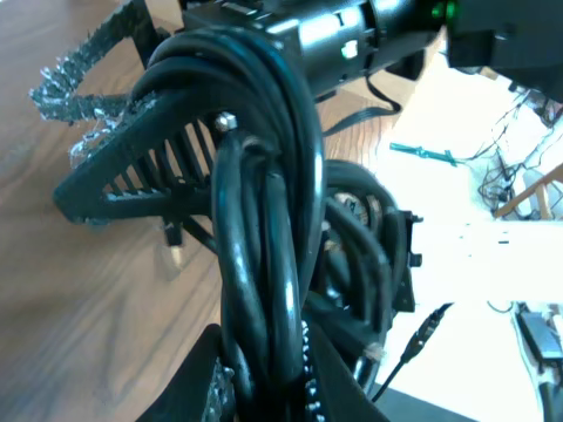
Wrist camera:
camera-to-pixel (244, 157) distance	9.4 cm.
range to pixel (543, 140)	243.3 cm.
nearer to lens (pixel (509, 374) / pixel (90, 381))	Pixel (90, 381).
